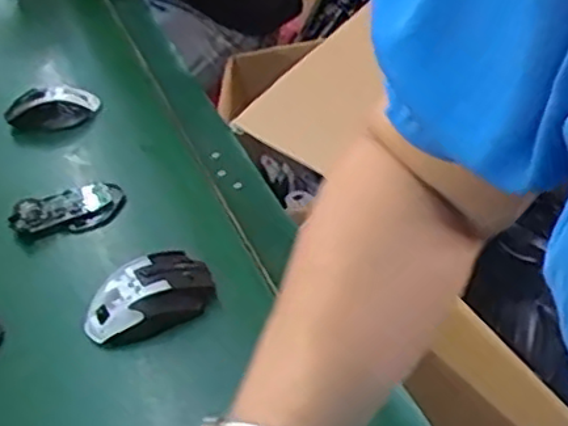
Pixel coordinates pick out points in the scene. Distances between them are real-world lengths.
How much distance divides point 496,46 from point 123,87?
89.2 centimetres

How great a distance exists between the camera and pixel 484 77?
0.813 ft

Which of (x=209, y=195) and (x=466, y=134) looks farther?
(x=209, y=195)

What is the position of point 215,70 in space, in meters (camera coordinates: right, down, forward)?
(-0.132, -0.276, 1.519)

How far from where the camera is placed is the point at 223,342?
680 millimetres

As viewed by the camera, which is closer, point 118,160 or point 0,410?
point 0,410

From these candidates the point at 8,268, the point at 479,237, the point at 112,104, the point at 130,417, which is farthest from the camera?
the point at 112,104

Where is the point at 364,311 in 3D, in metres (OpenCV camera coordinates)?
(0.030, 0.036, 0.286)

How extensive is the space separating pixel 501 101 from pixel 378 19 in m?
0.06

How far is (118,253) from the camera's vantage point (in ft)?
2.46

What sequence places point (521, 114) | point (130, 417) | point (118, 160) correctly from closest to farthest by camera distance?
point (521, 114)
point (130, 417)
point (118, 160)

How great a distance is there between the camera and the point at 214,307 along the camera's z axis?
0.69 m

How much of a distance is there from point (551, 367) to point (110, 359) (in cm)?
37.9

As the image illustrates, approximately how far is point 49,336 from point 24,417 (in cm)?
9.0

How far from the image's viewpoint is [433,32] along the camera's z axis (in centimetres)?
25.9

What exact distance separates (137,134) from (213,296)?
0.36 m

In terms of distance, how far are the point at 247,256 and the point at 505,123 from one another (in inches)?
20.22

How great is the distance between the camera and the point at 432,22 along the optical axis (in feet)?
0.85

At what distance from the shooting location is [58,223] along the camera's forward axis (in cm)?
81.6

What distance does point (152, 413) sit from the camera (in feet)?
2.01

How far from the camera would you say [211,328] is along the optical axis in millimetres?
679

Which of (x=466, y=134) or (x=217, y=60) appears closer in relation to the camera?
(x=466, y=134)

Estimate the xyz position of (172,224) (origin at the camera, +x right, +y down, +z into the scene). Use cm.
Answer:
(-11.3, 1.2, 79.4)
